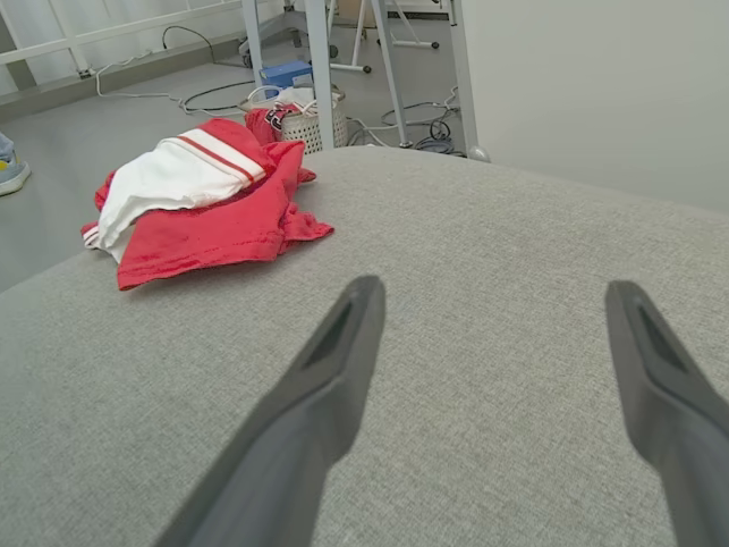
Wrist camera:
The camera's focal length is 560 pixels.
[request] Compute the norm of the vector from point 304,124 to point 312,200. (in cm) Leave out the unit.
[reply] 112.9
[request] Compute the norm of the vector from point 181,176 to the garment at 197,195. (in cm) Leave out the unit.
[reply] 5.8
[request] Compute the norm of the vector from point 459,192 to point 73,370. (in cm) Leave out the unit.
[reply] 28.6
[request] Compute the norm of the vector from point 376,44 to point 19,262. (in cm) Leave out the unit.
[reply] 199.6
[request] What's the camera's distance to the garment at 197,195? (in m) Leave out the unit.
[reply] 0.409
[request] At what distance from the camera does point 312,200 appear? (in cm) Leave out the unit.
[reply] 49.4
